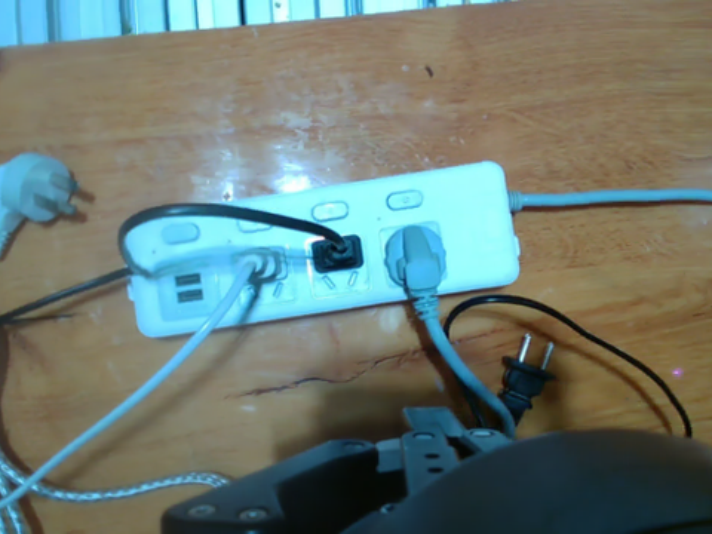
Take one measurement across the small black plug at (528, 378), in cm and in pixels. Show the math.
Real size ≈ 2.7 cm
Endpoints: (503, 358), (542, 389)
Size in pixels = √((542 - 503)² + (389 - 358)²) = 50 px
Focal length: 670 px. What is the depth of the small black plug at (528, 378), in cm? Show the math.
Distance = focal length · real size / size in pixels = 670 · 2.7 / 50 = 36.2 cm
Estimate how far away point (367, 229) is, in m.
0.372
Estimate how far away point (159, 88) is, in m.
0.408
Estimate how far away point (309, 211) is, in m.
0.373
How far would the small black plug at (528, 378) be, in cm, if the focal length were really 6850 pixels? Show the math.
Distance = focal length · real size / size in pixels = 6850 · 2.7 / 50 = 369.9 cm
